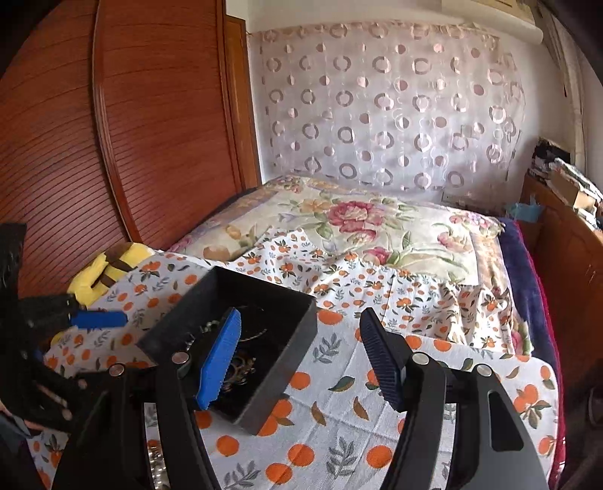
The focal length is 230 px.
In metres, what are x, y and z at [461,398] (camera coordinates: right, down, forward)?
(0.054, 0.049, 0.053)

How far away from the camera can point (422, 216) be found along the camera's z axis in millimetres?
972

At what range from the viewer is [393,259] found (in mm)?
750

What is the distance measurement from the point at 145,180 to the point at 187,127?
1.065 feet

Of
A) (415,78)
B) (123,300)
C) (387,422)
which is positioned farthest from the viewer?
(415,78)

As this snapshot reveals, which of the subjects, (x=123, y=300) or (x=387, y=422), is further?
(x=123, y=300)

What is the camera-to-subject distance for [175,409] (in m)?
0.049

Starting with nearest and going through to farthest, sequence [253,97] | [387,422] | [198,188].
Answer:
[387,422] < [198,188] < [253,97]

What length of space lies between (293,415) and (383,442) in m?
0.081

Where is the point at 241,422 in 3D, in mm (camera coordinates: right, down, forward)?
(-39, 113, 122)

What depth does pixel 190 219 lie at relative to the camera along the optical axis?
1.026 metres

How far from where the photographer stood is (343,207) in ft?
3.609

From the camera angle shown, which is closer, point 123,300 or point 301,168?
point 123,300

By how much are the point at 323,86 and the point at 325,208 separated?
1.255 m

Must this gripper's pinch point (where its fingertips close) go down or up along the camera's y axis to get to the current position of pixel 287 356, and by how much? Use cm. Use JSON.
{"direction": "down", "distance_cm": 4.4}

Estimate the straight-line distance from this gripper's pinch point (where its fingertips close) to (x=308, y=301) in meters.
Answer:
0.073

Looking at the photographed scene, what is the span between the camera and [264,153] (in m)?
2.157

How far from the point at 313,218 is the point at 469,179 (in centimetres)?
144.2

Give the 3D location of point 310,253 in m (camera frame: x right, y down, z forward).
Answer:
(0.034, -0.002, 0.810)

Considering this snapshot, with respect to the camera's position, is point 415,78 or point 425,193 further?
point 425,193

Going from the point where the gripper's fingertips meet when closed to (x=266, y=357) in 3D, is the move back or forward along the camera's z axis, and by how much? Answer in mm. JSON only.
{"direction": "forward", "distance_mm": 69}

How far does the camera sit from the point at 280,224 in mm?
992

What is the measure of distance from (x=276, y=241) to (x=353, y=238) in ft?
0.984

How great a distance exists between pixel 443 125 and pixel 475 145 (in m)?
0.304

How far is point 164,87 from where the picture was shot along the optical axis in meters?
0.665

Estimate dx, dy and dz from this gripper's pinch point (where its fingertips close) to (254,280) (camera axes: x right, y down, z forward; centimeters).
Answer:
(-4.7, -1.1, 9.7)

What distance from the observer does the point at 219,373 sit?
77 millimetres
